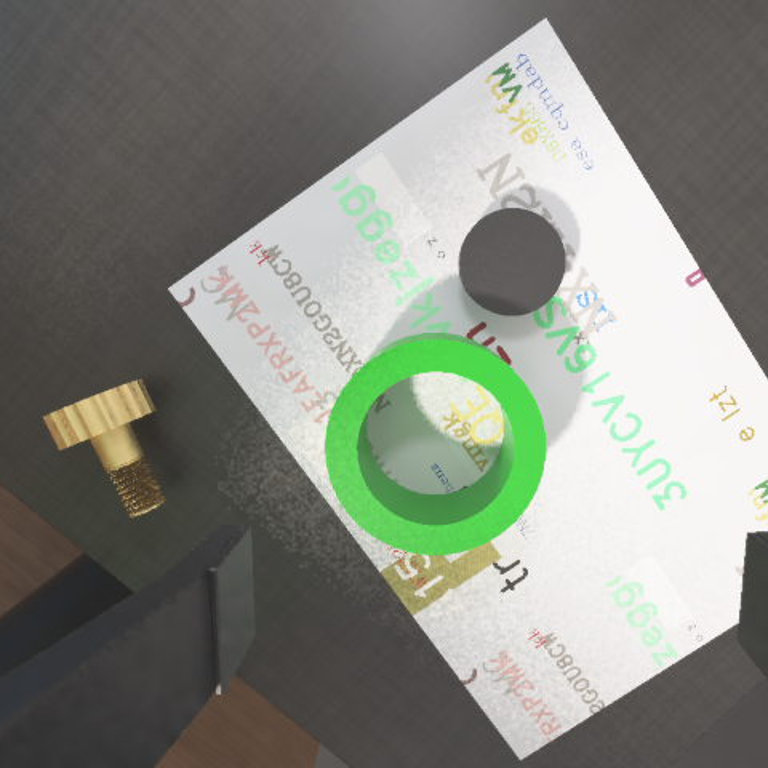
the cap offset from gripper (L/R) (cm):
right: 2
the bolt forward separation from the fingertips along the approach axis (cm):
20
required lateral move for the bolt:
left
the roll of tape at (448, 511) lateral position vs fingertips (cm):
left: 1
